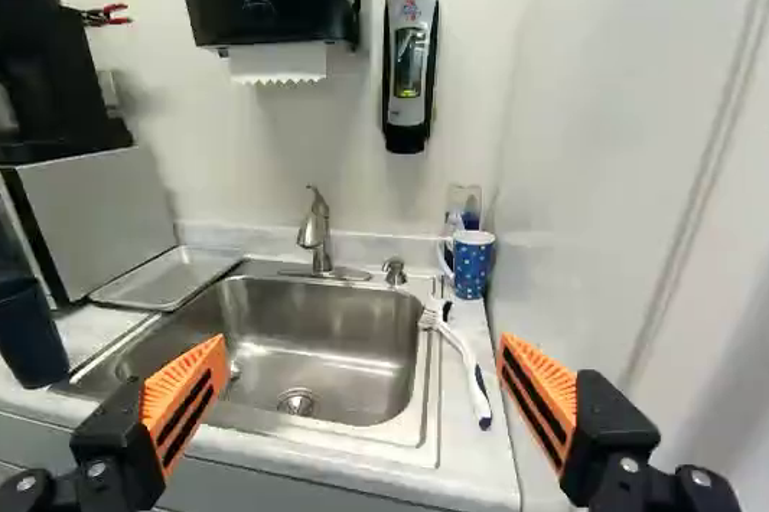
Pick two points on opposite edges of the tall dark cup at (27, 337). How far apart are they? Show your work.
True span ≈ 18.2 cm
Opposite edges: (0, 283), (50, 383)
Span in pixels = √((50 - 0)² + (383 - 283)²) = 112 px
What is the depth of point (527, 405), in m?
0.151
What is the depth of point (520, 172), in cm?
57.9
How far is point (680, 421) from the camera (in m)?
0.162
